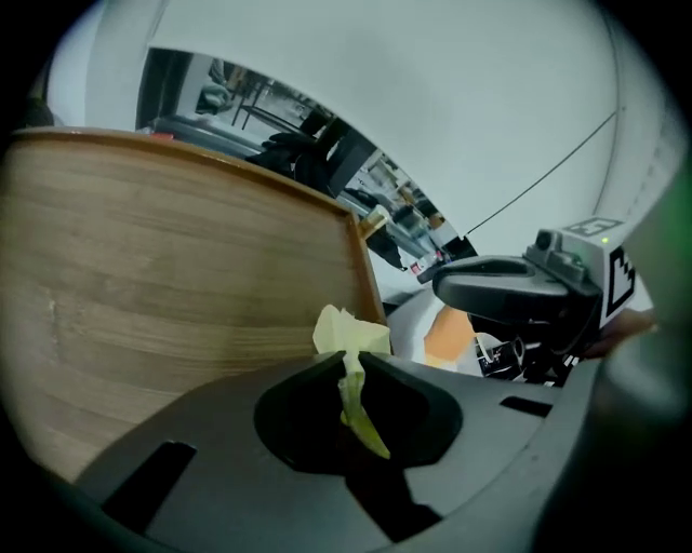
the surface at (x=390, y=317) depth value: 1.021 m.
the yellow-green cloth at pixel (x=348, y=334) depth value: 0.117 m.
the surface at (x=276, y=132) depth value: 0.928 m.
the surface at (x=226, y=253) depth value: 0.105 m.
the surface at (x=268, y=246) depth value: 0.130 m.
the surface at (x=211, y=179) depth value: 0.116 m.
more remote of the surface at (x=335, y=166) and the surface at (x=329, y=356): The surface at (x=335, y=166).
